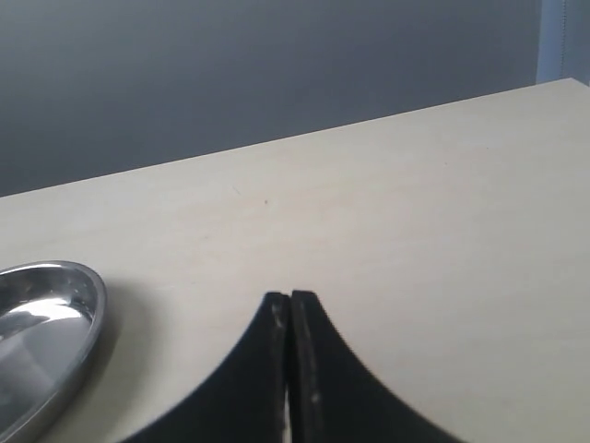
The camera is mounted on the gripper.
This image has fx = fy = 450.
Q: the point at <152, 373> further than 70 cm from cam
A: no
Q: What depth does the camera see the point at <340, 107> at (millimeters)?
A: 900 mm
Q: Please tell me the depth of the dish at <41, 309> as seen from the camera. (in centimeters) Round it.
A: 40 cm
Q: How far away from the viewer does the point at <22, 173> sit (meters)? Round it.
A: 0.96 m
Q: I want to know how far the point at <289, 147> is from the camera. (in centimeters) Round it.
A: 60 cm
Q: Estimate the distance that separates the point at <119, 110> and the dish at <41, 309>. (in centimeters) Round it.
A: 57 cm
